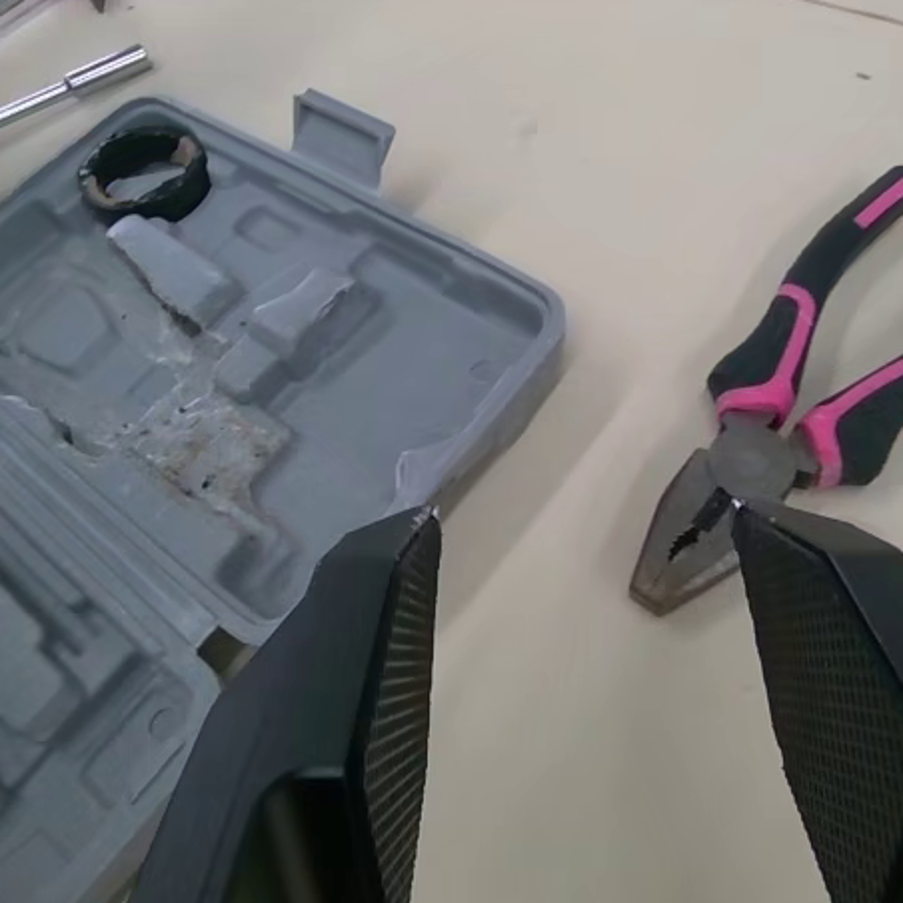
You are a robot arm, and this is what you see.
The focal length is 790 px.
If the photo were rotated 180 degrees, would the pliers near column 760, row 458 be to the right or left of the black tape roll near column 134, row 148?
A. left
B. right
-> A
From the viewpoint of someone facing the lens, which side is the black tape roll near column 134, row 148 on when compared to the pliers near column 760, row 458, right or left?
A. right
B. left
-> A
Were both items moved onto the same ray from the camera without changing their distances, which would be the occluder, the black tape roll near column 134, row 148 or the pliers near column 760, row 458?
A. the pliers
B. the black tape roll
-> A
